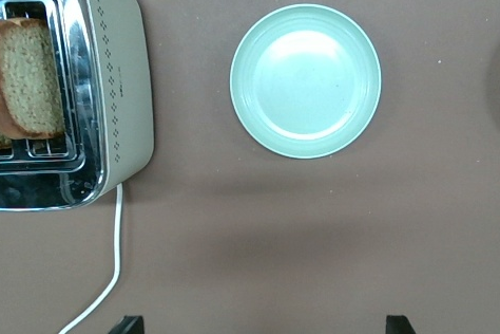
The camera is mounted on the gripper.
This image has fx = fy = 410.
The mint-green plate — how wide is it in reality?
19.9 centimeters
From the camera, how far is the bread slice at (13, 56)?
34.5 centimeters
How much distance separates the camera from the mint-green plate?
55.2 centimeters
